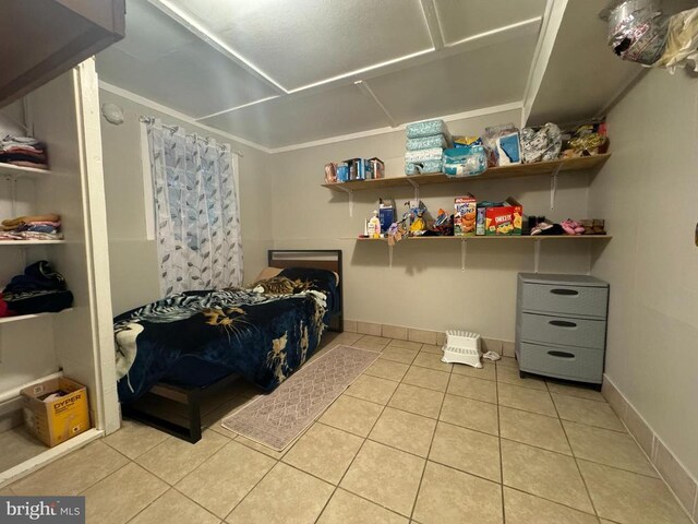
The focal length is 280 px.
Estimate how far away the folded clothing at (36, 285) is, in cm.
145.6
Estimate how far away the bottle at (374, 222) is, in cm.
264.8
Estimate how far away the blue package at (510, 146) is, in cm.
208.0
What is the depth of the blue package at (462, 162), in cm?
213.5
